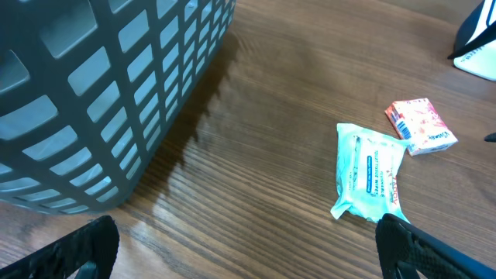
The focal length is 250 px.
[request] In the gripper's camera frame: up or down to point at the grey lattice basket @ 105,59?
[reply] up
[request] Compute the lateral displacement of the teal pack @ 370,151 from the center of the fingertips. [inches]
[reply] right by 5.3 in
[request] Find the depth of the teal pack @ 370,151. [inches]
[reply] approximately 10.9 in
